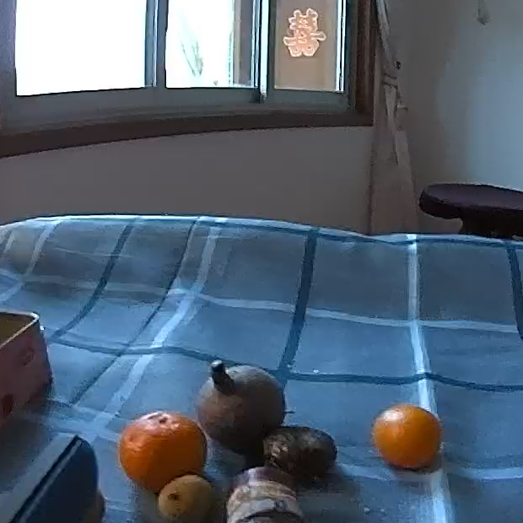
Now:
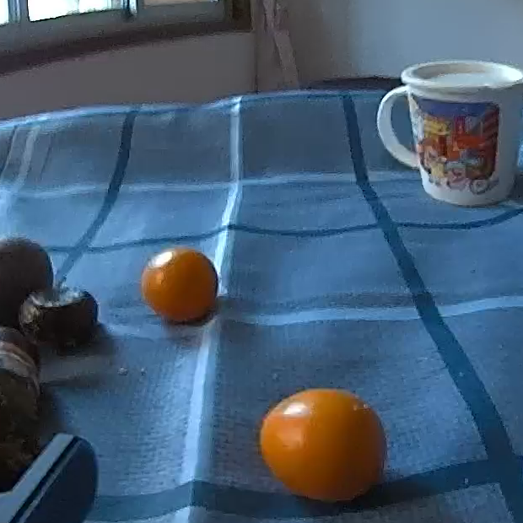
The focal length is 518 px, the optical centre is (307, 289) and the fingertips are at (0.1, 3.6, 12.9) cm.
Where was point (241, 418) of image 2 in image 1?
out of view
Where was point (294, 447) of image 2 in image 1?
out of view
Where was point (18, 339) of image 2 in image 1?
[283, 478]
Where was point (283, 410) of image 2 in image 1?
out of view
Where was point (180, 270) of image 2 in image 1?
[414, 427]
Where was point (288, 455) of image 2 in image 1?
out of view
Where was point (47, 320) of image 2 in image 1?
[300, 459]
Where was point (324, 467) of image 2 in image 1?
out of view
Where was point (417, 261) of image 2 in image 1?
out of view
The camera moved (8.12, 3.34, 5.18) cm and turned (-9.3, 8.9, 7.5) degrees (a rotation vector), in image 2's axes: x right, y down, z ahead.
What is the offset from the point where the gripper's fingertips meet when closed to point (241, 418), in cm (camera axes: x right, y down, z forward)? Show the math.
Match in image 1: out of view, so can't triangulate
Estimated depth ~ 17.9 cm
Right of the camera = (x - centre x) * depth / focal length = (241 - 307) * 17.9 / 518 = -2.3 cm
Down from the camera = (y - centre y) * depth / focal length = (418 - 289) * 17.9 / 518 = 4.5 cm
From the fingertips = (right, down, depth) - fingertips = (-2.3, 4.5, 17.9) - (0.1, 3.6, 12.9) = (-2.4, 0.9, 5.0) cm
If I closed now, would that point be between the fingertips? no
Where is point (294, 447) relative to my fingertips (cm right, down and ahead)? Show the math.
Match in image 1: out of view, so can't triangulate
Estimated depth ~ 14.3 cm
Right of the camera = (x - centre x) * depth / focal length = (294 - 307) * 14.3 / 518 = -0.4 cm
Down from the camera = (y - centre y) * depth / focal length = (447 - 289) * 14.3 / 518 = 4.4 cm
From the fingertips = (right, down, depth) - fingertips = (-0.4, 4.4, 14.3) - (0.1, 3.6, 12.9) = (-0.5, 0.8, 1.4) cm
If I closed now, would that point be between the fingertips? maybe
